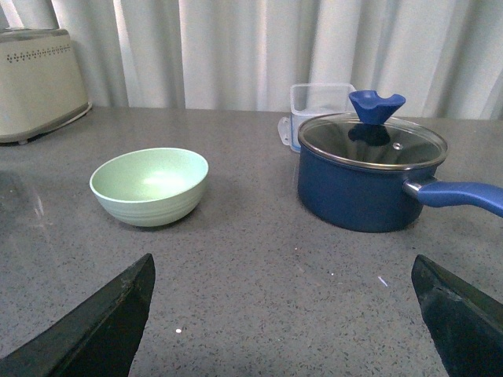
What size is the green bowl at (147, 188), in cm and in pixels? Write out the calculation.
True span: about 12.6 cm
Opposite edges: (90, 186), (205, 186)
Span in pixels = 205 - 90 = 115 px
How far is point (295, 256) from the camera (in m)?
0.331
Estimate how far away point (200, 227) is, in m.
0.373
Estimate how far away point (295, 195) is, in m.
0.437
